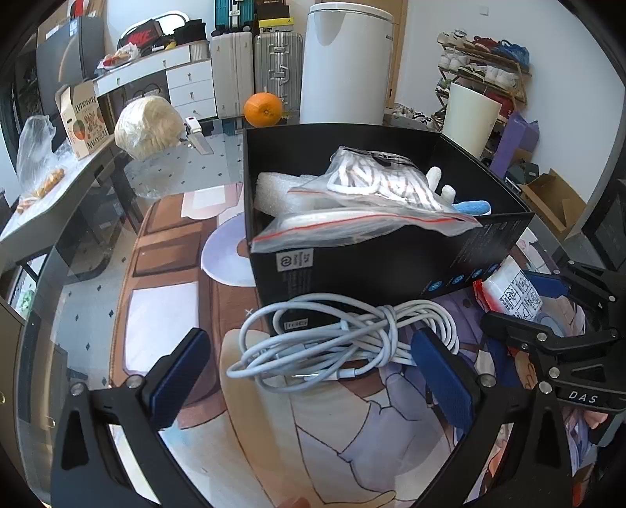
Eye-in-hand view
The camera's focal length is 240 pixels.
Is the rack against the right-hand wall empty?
No, it holds shoes.

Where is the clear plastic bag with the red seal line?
It is in the open black box, resting over its front edge.

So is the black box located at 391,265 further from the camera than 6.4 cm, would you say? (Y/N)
Y

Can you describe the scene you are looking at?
You are looking at a table covered with a colourful illustrated print, where an open black box holds clear plastic bags and a bundle of white cable lies in front. Behind the table are an orange round object, a tall white cylinder, suitcases and white drawers. A rack of shoes stands against the wall on the right.

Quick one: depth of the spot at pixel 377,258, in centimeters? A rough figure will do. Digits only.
9

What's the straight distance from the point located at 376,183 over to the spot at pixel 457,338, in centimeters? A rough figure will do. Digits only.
11

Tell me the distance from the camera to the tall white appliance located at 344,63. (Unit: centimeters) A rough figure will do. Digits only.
25

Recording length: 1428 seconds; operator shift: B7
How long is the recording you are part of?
1428 seconds

